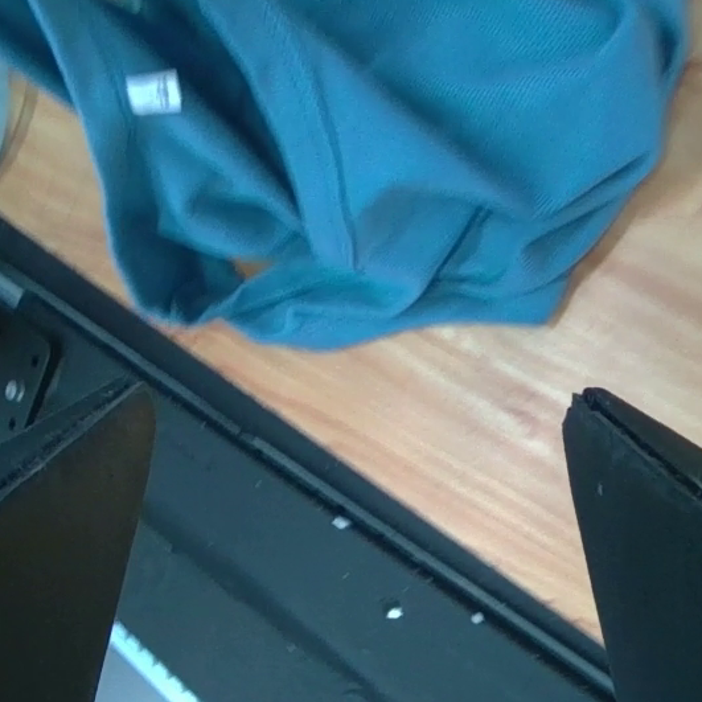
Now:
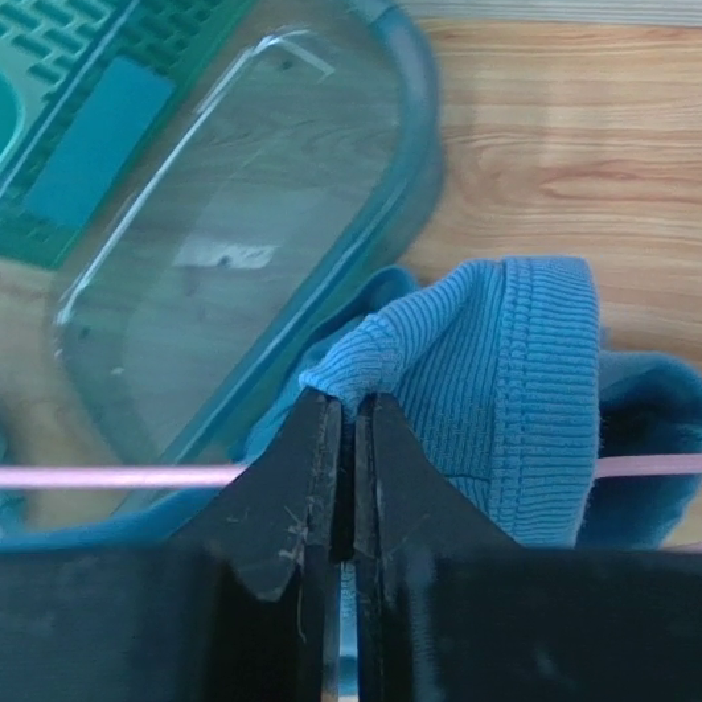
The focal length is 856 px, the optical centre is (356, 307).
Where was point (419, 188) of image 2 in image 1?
out of view
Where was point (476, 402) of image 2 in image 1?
moved
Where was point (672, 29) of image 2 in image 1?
out of view
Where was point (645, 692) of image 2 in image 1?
on the gripper
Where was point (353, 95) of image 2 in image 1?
out of view
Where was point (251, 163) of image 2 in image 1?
out of view
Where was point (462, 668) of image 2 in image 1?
on the gripper
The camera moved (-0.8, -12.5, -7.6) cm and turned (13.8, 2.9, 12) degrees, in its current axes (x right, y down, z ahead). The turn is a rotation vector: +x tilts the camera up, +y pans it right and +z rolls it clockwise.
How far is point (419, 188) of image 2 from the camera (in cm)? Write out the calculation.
Match in image 1: out of view, so can't triangulate
Depth by eye ≈ 45.2 cm
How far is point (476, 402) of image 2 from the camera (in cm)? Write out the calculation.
Match in image 1: it moved, so can't triangulate
Depth by eye ≈ 14.8 cm
